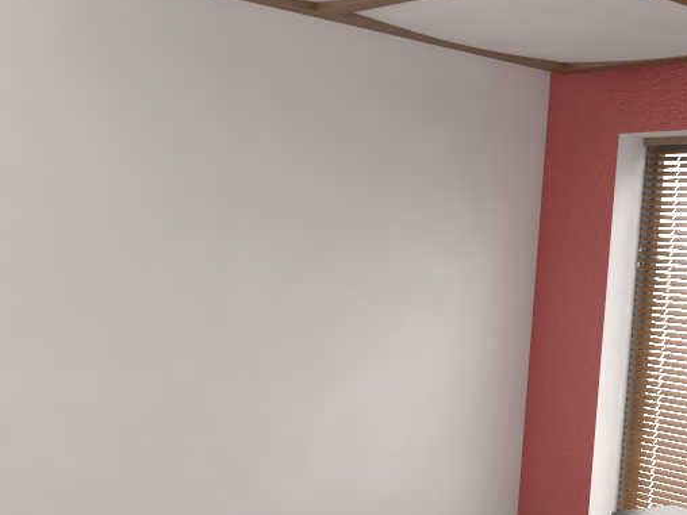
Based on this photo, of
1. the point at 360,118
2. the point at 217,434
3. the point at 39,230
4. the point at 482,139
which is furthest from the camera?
the point at 482,139

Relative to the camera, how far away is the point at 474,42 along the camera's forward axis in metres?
5.11

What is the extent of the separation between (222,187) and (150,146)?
0.35 m

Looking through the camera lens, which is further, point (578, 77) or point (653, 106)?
point (578, 77)

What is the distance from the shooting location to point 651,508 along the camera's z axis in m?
5.01

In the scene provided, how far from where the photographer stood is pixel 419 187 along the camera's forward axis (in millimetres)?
5678

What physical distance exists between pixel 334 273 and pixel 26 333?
1408mm

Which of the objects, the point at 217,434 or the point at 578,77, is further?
the point at 578,77

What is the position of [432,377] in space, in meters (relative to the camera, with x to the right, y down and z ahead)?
(0.43, 0.58, 5.76)

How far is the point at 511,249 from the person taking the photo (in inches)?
238

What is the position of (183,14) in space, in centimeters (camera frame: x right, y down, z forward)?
(-63, -96, 496)

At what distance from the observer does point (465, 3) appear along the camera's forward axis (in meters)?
4.41

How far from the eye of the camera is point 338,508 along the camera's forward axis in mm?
5469

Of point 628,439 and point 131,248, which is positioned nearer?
point 131,248

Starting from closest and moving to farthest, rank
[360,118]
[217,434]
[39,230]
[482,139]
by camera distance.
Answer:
[39,230] < [217,434] < [360,118] < [482,139]

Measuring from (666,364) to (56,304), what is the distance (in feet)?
9.20

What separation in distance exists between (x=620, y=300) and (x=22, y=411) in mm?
2833

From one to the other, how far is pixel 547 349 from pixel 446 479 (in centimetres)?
84

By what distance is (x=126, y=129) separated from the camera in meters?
4.83

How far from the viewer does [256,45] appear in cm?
515

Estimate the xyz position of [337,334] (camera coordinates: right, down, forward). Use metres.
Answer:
(-0.03, 0.35, 5.43)

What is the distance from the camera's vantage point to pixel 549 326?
6025 mm

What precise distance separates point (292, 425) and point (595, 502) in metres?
1.59
